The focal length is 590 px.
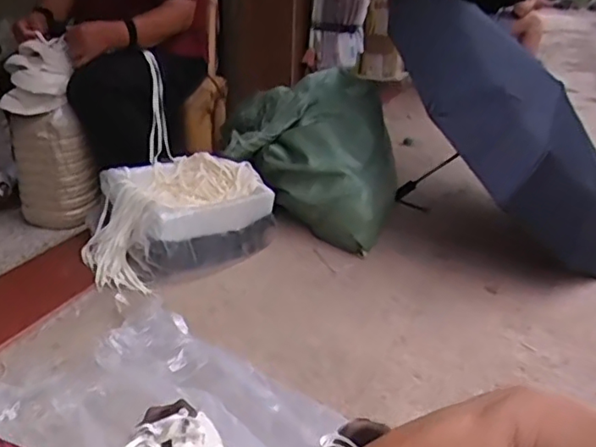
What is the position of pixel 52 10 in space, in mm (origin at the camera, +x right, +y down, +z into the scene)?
(-626, -544, 1495)

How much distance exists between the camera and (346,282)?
1.432 metres

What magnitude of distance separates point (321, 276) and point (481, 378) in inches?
16.80

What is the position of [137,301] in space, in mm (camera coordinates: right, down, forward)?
(-329, 161, 1206)

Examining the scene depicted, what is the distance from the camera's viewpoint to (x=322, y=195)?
146.4 cm

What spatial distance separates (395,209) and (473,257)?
284 mm

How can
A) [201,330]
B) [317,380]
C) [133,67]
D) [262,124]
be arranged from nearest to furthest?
[317,380] < [201,330] < [133,67] < [262,124]

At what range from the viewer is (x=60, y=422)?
0.905 meters

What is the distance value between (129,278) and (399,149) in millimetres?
1384

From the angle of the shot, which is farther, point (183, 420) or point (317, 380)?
point (317, 380)

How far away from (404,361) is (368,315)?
154 mm

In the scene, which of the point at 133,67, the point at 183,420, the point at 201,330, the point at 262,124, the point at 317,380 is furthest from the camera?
the point at 262,124

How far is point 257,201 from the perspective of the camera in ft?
4.525

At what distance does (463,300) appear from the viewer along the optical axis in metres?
1.451

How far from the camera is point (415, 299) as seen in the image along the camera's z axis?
140.5 centimetres

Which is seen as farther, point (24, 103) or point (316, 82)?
point (316, 82)

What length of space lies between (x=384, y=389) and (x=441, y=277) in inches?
19.10

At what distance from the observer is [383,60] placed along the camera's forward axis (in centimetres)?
283.2

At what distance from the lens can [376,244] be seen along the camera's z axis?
1.562 m

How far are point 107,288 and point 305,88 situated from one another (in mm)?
857

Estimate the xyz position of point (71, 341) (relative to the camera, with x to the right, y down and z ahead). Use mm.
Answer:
(-427, 223, 1105)

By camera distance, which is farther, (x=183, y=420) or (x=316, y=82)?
(x=316, y=82)

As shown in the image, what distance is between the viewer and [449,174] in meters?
1.927
